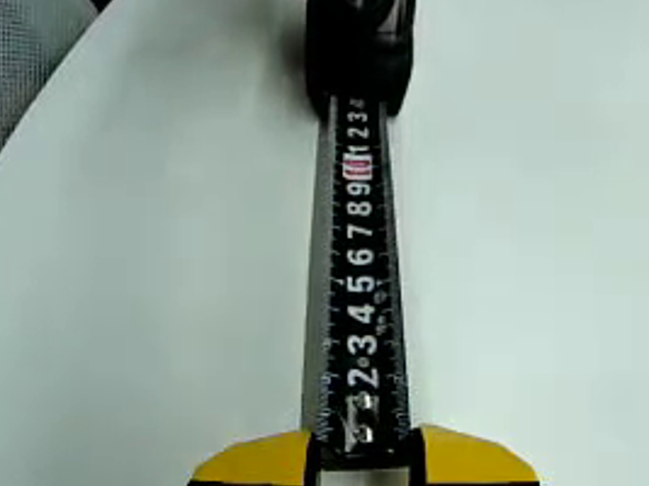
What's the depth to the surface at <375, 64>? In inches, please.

7.6 in, roughly.

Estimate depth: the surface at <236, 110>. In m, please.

The surface at <236, 110> sits about 0.225 m away.

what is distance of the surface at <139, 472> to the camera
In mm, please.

Estimated at 129 mm.

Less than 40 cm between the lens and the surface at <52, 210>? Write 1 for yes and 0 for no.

1

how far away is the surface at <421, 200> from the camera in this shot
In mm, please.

That's 187 mm.

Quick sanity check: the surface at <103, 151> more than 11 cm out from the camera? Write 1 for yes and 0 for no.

1

